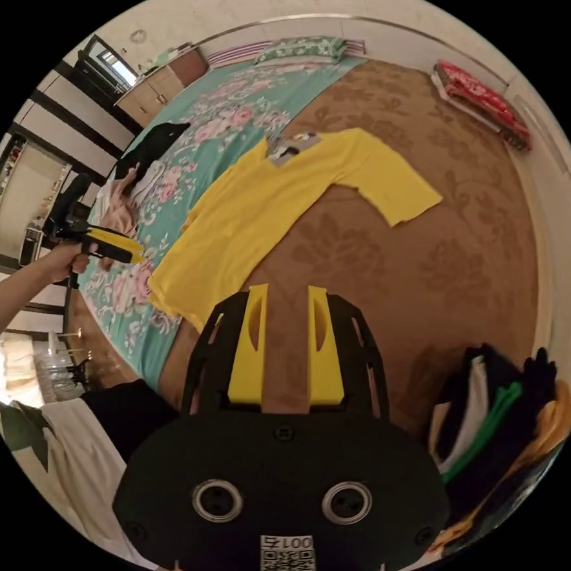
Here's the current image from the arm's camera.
**Which one is closer to the lens, the surface at (370, 223) or the surface at (177, 193), in this image?
A: the surface at (370, 223)
B: the surface at (177, 193)**
A

**Given the surface at (168, 382) and the surface at (388, 274), return the one closer to the camera.
A: the surface at (168, 382)
B: the surface at (388, 274)**
B

**Tell me the distance from the viewpoint to the surface at (213, 147).
A: 530 mm
B: 926 mm**
A

**i need the depth for the surface at (419, 225)
A: 331 mm
B: 589 mm
C: 1049 mm**
A

**How far is the surface at (419, 225) from the surface at (130, 225)?
A: 1430 mm
B: 906 mm**
B

